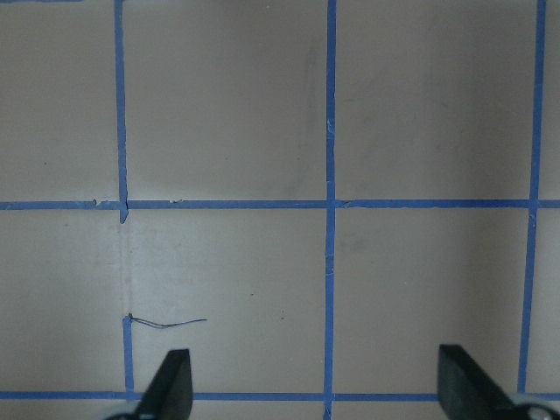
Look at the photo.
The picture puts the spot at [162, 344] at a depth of 50.1 cm.
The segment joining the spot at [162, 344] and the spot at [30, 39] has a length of 39.1 cm.
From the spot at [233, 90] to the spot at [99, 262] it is 26.1 cm.
